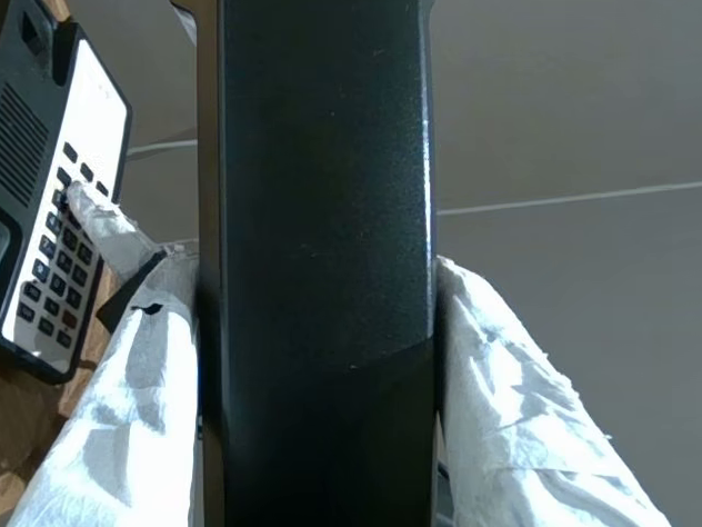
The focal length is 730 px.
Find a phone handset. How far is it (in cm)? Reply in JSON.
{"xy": [319, 127], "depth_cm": 9.6}
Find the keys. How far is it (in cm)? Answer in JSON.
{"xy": [61, 259], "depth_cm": 43.4}
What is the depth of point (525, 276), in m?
1.027
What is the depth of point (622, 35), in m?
0.758
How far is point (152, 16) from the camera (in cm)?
72.1
